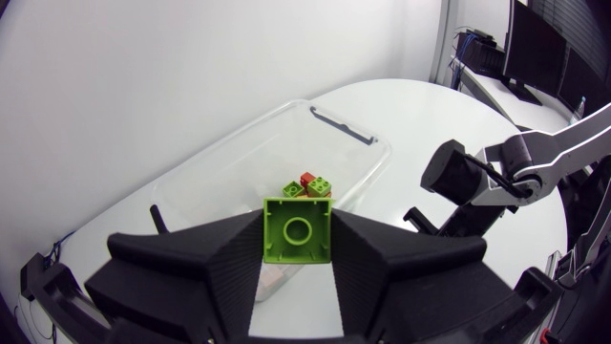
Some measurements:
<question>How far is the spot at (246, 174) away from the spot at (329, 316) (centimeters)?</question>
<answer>Roughly 26.5 cm.</answer>
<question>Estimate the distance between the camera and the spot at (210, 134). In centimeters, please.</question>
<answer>Roughly 55.6 cm.</answer>
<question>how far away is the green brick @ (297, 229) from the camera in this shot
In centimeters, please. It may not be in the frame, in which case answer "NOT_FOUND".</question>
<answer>Roughly 9.9 cm.</answer>
